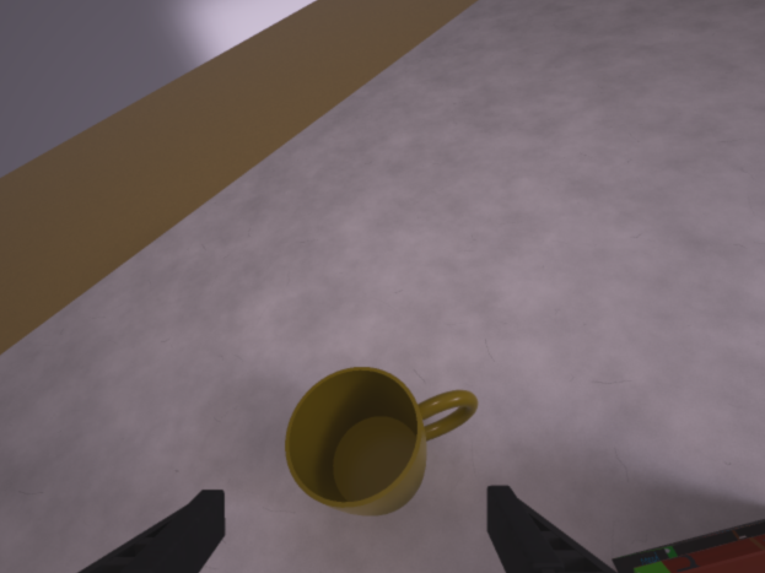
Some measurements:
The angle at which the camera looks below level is 47 degrees.
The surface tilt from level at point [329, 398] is 87 degrees.
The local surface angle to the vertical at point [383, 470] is 90 degrees.
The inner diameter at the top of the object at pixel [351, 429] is 2.9 inches.
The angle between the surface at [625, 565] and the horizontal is 90 degrees.
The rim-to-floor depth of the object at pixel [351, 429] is 2.5 inches.
